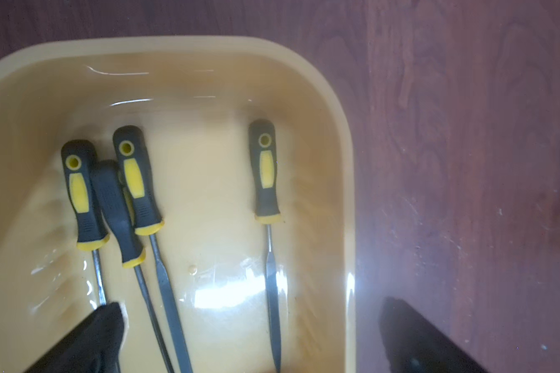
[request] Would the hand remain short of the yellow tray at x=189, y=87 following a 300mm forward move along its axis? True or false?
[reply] False
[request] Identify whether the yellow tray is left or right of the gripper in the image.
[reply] Left
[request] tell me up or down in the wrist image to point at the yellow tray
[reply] Up
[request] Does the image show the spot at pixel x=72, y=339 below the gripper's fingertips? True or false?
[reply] True
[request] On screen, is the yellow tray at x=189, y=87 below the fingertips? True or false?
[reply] False
